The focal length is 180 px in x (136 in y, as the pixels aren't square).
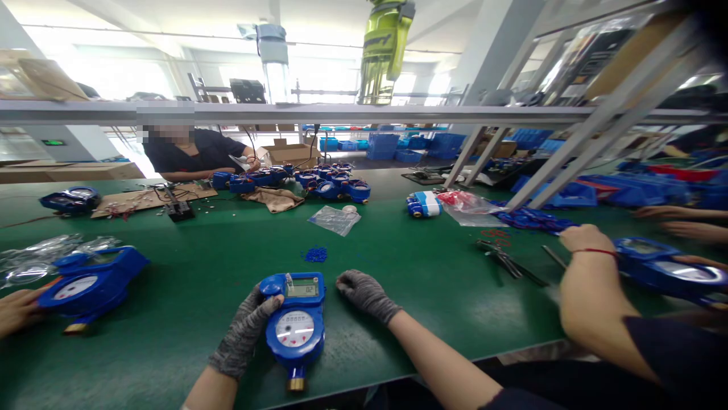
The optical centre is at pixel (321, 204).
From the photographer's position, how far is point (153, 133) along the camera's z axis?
87.4 cm

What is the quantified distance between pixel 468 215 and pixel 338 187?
1.899ft

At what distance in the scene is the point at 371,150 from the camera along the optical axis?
4.318 m

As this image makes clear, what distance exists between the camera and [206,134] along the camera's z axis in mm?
1013

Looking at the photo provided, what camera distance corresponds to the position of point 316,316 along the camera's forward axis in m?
0.279

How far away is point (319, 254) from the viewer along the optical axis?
52.3cm

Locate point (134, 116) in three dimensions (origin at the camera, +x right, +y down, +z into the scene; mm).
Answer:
(-888, -553, 835)

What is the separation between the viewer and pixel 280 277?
324mm

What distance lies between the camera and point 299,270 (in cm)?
47.4

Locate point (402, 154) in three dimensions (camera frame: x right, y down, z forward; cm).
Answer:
(242.6, -197.4, 524.4)

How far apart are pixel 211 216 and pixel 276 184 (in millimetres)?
423

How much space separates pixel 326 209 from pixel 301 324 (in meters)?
0.488

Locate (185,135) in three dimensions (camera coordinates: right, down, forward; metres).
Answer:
(-0.733, -0.489, 0.945)

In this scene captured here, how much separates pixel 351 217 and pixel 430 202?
0.322m

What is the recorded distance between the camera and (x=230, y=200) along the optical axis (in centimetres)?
86.4

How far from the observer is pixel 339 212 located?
689 mm

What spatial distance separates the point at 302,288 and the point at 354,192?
1.923 ft
